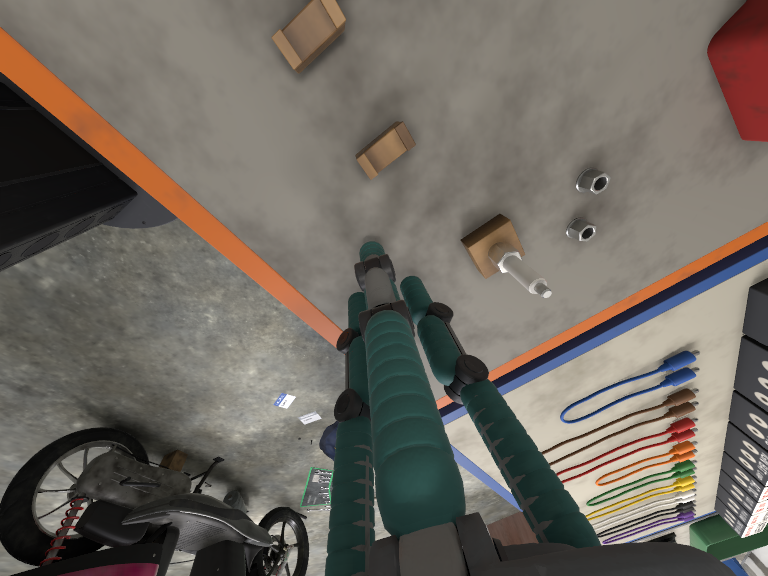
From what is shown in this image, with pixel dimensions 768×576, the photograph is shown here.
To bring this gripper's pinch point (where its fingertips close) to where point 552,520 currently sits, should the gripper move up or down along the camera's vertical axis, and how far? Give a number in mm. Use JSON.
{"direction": "down", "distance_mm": 66}

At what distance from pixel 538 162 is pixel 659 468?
2.335ft

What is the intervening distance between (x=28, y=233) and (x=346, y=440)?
2.058 feet

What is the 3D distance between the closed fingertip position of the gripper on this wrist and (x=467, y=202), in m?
0.09

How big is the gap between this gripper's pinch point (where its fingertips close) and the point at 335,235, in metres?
0.06

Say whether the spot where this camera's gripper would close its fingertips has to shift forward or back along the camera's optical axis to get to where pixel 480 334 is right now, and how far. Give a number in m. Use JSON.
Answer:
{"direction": "forward", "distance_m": 0.095}

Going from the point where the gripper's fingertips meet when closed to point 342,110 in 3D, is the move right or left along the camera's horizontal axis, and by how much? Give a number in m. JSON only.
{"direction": "left", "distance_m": 0.023}

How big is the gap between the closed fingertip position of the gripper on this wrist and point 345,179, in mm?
75

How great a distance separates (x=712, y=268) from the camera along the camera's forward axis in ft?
0.91

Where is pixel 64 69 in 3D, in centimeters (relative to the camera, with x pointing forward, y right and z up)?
(13.3, -15.5, 10.6)

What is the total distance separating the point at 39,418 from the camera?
1.30m

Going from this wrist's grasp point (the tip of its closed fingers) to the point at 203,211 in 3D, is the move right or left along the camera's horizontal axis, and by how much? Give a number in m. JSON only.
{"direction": "left", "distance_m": 0.115}

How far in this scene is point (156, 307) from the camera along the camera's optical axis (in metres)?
1.08

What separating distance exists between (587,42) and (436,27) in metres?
0.09

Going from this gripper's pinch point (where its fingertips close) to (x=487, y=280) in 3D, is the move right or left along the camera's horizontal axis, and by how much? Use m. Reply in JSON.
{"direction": "right", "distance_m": 0.090}

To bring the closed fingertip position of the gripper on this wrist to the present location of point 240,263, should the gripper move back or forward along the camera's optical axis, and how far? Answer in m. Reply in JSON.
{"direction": "forward", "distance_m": 0.022}

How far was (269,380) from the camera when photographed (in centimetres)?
137.9

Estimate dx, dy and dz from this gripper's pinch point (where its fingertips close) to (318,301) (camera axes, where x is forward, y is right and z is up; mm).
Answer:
(48, -53, -10)

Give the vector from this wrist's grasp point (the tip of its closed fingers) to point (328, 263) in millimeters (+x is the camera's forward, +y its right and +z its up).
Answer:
(32, -41, 20)

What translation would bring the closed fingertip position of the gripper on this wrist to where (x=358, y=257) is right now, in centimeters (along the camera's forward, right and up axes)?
(3.2, -1.9, 2.4)
